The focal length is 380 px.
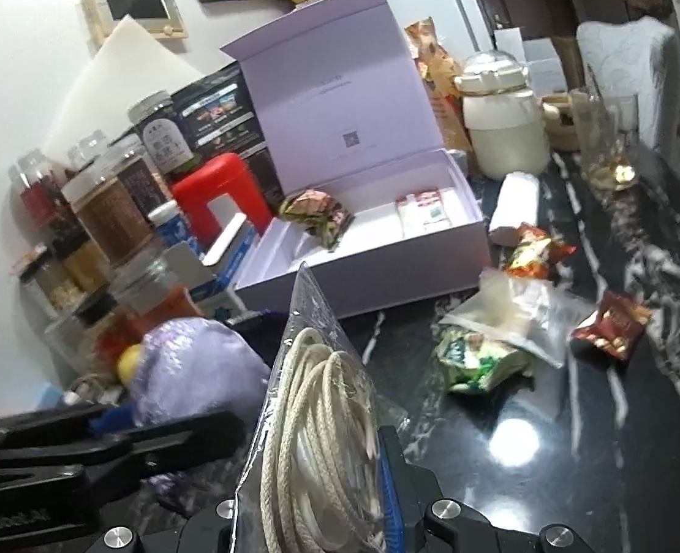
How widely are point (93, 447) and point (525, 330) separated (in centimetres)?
21.8

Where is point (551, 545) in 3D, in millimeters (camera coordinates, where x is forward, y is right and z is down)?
(52, 43, 52)

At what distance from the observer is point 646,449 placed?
0.135m

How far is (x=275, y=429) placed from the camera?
0.312 feet

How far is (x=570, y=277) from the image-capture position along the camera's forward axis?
26.5 centimetres

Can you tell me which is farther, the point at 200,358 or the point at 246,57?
the point at 246,57

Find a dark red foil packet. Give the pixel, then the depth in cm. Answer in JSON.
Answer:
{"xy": [613, 326], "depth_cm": 19.5}

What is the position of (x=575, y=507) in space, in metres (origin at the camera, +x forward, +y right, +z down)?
(0.132, 0.118, 0.108)

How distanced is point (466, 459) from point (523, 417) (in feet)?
0.140

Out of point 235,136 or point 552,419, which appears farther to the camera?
point 235,136

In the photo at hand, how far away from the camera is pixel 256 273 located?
37.7 centimetres

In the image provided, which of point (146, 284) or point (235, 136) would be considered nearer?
point (146, 284)

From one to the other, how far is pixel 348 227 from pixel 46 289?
399mm

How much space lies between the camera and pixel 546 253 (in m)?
0.250

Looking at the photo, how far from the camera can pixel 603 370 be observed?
0.188 metres

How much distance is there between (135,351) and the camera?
0.338 metres

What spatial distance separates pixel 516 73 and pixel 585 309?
0.294 metres

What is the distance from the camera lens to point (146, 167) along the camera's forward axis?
0.366m

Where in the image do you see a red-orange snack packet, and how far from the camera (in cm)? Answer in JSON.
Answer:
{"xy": [536, 249], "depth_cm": 25.5}
